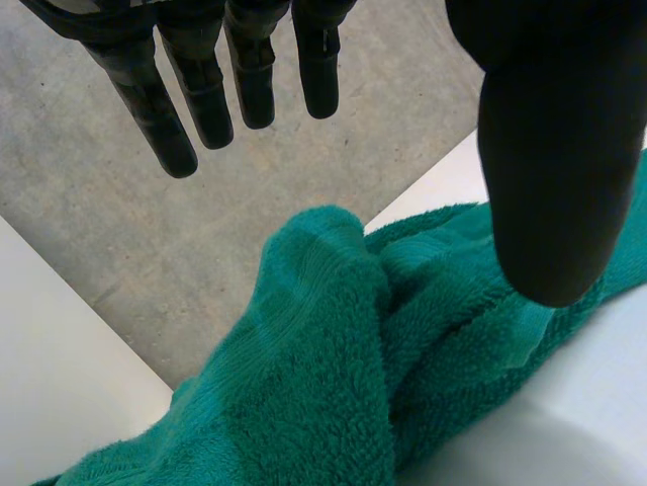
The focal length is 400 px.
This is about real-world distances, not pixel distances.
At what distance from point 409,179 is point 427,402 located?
1.430 ft

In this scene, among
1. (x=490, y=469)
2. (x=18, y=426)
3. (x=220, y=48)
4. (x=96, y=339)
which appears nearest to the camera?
(x=490, y=469)

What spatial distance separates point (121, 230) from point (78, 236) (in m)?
0.04

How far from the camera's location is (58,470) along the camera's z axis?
0.22m

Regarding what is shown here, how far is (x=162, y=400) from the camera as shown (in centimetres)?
40.7

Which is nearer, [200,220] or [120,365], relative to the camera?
[120,365]

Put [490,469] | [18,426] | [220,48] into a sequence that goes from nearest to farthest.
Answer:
[490,469], [18,426], [220,48]

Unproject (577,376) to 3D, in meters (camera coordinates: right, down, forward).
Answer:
(0.085, 0.043, 0.131)

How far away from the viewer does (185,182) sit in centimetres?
46.0

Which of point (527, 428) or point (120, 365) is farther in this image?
point (120, 365)

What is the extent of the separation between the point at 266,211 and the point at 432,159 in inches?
9.58

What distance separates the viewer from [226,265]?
1.567 ft

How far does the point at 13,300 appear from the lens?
0.31m

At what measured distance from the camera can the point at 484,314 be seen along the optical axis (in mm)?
130

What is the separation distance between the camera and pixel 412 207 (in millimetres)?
447

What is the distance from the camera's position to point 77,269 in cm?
43.1

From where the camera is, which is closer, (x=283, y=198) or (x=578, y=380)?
(x=578, y=380)

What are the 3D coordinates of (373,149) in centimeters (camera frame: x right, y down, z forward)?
(6.5, -12.9, 52.7)

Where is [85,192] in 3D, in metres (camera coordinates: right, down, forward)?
(-0.261, -0.058, 0.431)

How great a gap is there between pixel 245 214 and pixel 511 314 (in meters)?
0.39

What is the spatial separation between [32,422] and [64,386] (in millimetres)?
53

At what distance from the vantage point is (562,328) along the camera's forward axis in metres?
0.14

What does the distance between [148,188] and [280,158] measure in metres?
0.16
